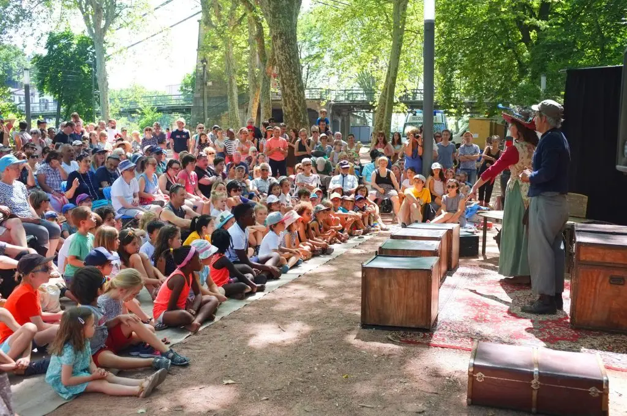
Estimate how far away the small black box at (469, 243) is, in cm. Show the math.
Edge pixels: (468, 232), (468, 257)
Physical span ≈ 36.4 cm
Span in pixels = 257 - 232 = 25 px
Focal length ≈ 620 px
Depth = focal length · physical span / span in pixels = 620 · 36.4 / 25 = 902.7 cm
